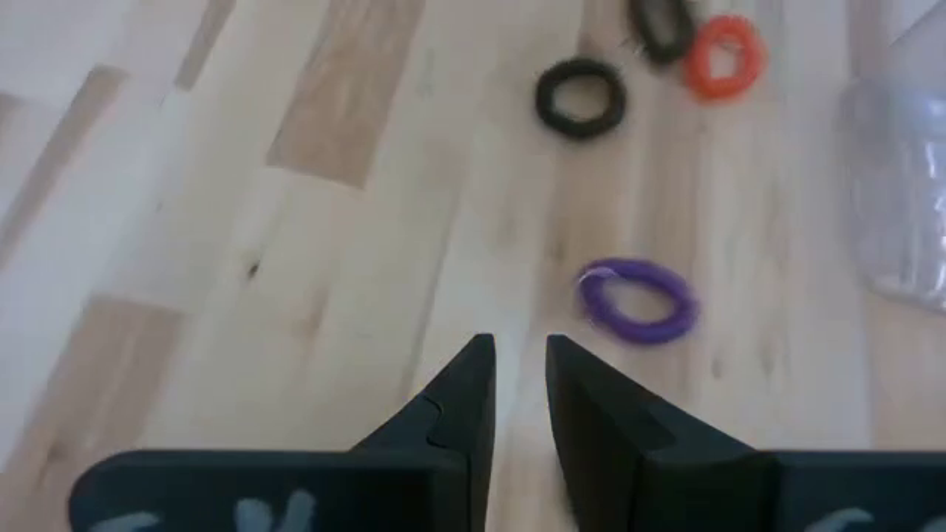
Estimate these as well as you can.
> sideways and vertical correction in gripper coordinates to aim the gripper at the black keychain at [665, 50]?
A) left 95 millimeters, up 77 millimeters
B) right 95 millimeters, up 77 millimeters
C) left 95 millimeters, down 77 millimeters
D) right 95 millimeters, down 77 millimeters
B
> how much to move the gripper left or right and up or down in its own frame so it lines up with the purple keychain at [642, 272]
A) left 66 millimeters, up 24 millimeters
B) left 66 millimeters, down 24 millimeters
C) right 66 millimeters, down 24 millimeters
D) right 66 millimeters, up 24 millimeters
C
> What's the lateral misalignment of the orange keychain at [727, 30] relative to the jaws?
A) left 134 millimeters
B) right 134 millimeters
B
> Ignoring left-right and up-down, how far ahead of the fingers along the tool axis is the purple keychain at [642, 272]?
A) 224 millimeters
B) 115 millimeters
B
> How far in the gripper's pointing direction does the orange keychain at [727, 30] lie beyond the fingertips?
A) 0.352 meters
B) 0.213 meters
B
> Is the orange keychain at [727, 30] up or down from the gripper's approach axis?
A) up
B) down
A
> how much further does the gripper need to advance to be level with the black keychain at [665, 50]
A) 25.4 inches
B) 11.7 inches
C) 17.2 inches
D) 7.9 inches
D
